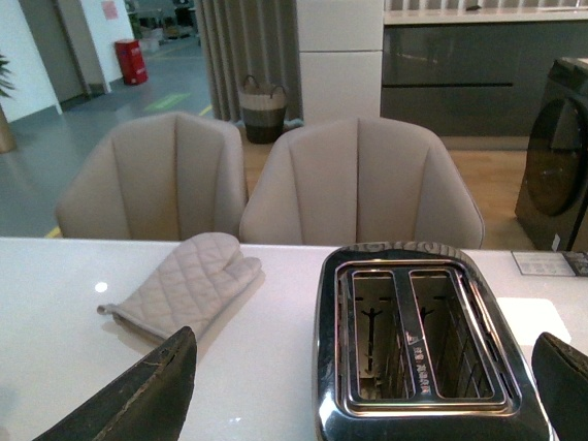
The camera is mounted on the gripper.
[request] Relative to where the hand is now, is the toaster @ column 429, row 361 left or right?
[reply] Right.
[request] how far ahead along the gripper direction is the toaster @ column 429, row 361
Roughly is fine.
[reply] About 14 centimetres.
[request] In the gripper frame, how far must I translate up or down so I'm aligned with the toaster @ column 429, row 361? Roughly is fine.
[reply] Down 15 centimetres.
